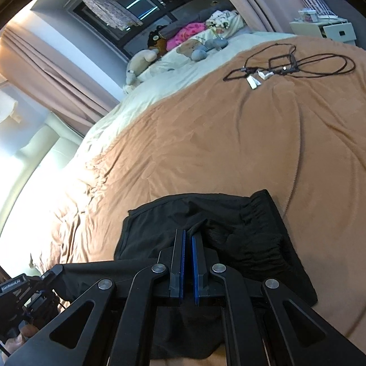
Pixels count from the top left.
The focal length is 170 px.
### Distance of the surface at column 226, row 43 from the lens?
89.8 cm.

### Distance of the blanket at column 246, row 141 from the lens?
30.6 cm.

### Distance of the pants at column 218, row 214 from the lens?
24.3 cm.

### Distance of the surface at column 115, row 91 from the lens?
135.7 cm.

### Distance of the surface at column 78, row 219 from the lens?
66.5 cm.

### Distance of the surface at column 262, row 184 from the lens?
23.9 cm.

